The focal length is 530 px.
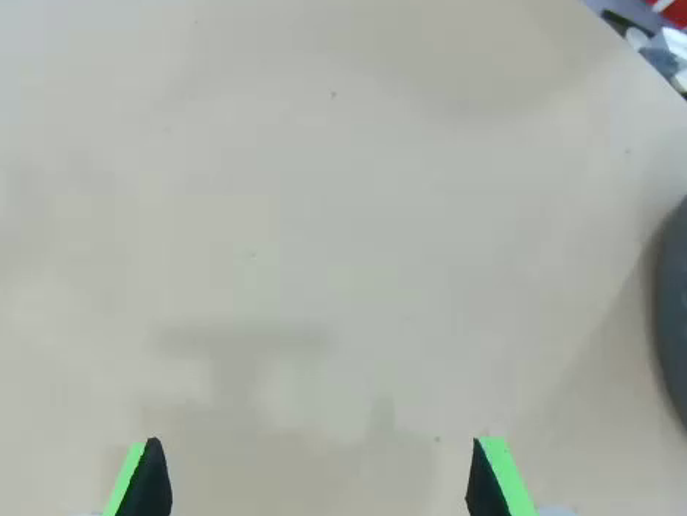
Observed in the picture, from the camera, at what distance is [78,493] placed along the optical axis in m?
0.210

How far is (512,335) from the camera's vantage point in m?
0.271

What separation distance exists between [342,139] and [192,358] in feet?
0.435

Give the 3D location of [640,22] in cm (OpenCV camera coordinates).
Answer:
(105.9, -86.2, 159.2)

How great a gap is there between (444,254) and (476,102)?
0.095m

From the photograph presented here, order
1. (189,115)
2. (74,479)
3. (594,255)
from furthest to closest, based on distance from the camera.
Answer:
(594,255) > (189,115) > (74,479)

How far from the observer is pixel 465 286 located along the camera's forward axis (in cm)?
27.1

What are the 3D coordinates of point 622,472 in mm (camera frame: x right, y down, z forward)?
(168, 124, 271)

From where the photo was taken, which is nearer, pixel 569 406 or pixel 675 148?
pixel 569 406

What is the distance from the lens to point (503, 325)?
10.68 inches

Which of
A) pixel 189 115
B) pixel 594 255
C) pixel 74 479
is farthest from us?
pixel 594 255

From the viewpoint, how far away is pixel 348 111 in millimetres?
277

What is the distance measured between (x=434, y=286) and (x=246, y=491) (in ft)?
0.443

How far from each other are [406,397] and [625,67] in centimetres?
28.2

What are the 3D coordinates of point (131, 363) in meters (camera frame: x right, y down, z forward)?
(-0.097, 0.047, 0.229)

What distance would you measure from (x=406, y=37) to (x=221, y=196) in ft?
0.472

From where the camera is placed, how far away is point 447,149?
11.23 inches

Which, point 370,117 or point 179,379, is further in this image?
point 370,117

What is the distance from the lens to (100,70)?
25.4 cm

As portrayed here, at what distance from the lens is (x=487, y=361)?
0.265 meters

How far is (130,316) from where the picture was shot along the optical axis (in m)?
0.233

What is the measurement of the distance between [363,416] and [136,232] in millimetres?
139

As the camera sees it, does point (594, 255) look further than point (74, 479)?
Yes
